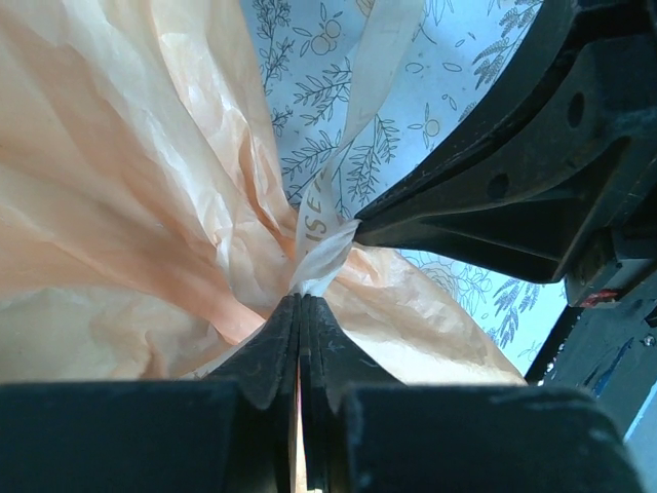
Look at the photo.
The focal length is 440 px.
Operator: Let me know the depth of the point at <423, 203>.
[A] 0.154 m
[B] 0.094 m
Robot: A
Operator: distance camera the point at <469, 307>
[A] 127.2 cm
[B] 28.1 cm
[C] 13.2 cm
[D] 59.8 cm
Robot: B
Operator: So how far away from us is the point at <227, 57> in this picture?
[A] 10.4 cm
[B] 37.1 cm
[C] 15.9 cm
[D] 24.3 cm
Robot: C
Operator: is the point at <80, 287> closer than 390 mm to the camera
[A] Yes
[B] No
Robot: A
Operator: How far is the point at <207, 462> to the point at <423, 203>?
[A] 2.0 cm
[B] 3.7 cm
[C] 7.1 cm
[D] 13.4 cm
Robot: D
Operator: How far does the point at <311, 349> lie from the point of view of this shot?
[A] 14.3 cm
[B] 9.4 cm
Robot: B
